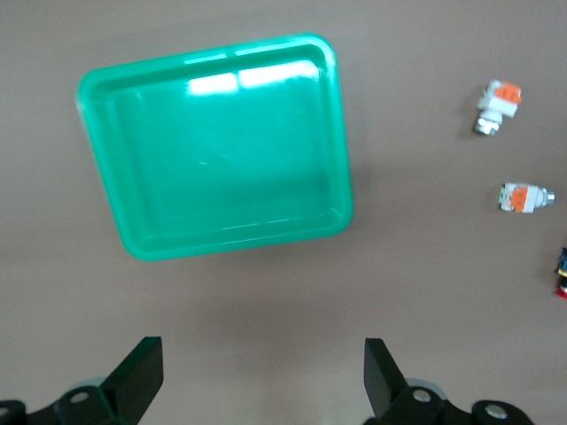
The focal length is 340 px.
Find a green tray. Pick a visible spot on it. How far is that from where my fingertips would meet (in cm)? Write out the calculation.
Where the fingertips would meet: at (264, 346), depth ~ 16.4 cm
Green tray: at (219, 143), depth ~ 47.7 cm
Forward = object depth - fingertip depth = 47.7 - 16.4 = 31.3 cm
Right of the fingertips ~ -8.3 cm
Down from the fingertips ~ -16.3 cm
Straight-line distance = sqrt(forward**2 + right**2 + down**2) = sqrt(31.3**2 + (-8.3)**2 + (-16.3)**2) = 36.3 cm
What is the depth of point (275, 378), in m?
0.591
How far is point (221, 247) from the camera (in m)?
0.489
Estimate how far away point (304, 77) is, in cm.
45.3
